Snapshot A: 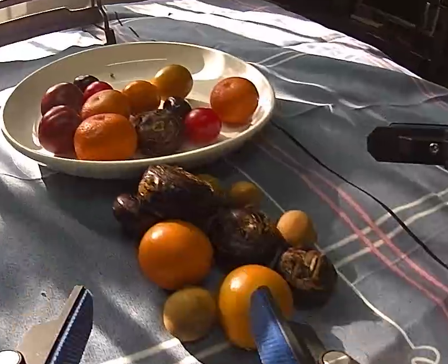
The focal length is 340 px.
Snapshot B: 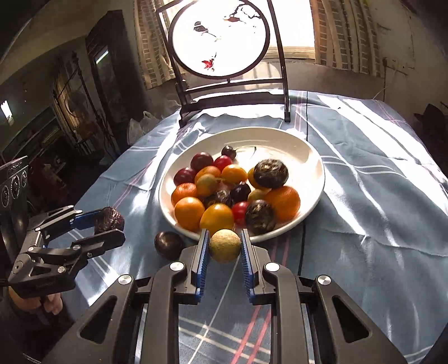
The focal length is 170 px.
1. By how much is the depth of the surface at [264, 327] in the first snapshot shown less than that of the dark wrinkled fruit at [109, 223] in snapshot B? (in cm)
4.2 centimetres
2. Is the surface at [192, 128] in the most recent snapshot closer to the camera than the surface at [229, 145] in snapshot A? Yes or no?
no
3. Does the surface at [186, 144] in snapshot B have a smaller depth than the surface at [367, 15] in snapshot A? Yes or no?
yes
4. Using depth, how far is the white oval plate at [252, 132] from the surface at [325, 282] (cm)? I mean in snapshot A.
around 12.3 centimetres
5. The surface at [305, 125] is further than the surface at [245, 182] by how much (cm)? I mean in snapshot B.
around 13.5 centimetres
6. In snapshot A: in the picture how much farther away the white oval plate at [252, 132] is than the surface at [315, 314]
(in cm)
around 7.7 centimetres
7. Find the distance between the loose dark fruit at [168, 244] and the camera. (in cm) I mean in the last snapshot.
around 19.8 centimetres
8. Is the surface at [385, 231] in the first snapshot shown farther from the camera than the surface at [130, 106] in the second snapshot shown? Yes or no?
no
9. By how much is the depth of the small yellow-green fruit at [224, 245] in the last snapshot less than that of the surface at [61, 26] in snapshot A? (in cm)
38.8 centimetres
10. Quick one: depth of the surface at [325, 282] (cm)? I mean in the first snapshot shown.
around 17.4 centimetres
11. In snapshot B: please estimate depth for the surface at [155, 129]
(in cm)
around 55.2 centimetres
